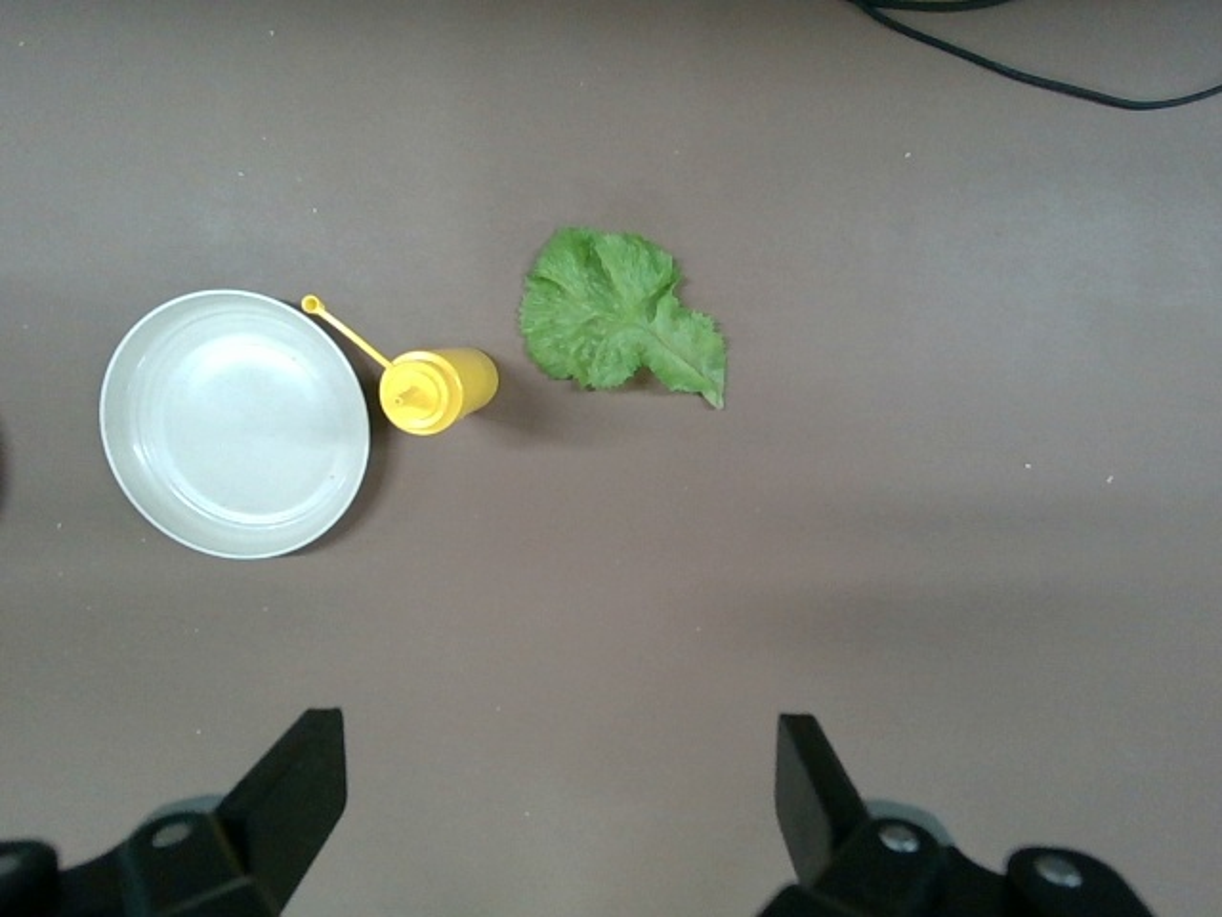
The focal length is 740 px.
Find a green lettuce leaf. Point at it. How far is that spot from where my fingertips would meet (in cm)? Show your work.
Where the fingertips would meet: pixel (567, 730), depth ≈ 16.4 cm
Green lettuce leaf: pixel (604, 316), depth ≈ 53.8 cm
Ahead = object depth − fingertip depth = 53.8 − 16.4 = 37.4 cm
Right of the fingertips ≈ 0.2 cm
Down from the fingertips ≈ -16.6 cm
Total distance = √(ahead² + right² + down²) = √(37.4² + 0.2² + (-16.6)²) = 40.9 cm
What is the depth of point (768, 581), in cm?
57.9
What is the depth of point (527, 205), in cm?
53.7
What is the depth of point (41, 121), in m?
0.531
